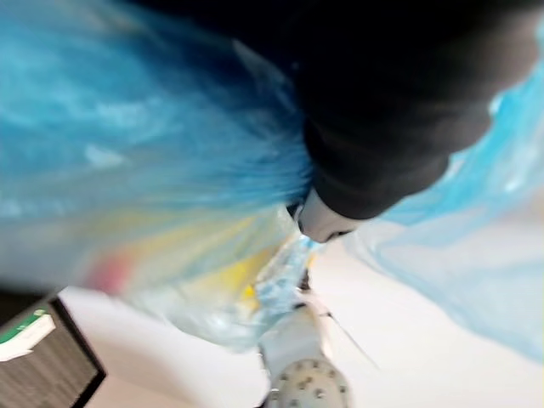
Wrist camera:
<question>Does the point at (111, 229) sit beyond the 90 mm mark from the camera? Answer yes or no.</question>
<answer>Yes</answer>
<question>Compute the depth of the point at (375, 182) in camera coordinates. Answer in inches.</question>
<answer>That's 3.0 in.</answer>
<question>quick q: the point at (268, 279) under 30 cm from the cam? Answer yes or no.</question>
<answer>Yes</answer>
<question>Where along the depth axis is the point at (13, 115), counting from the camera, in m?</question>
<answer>Somewhere near 0.110 m.</answer>
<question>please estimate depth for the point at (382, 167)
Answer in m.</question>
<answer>Looks like 0.068 m.</answer>
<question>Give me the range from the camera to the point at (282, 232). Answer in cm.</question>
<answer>Somewhere near 16.2 cm.</answer>
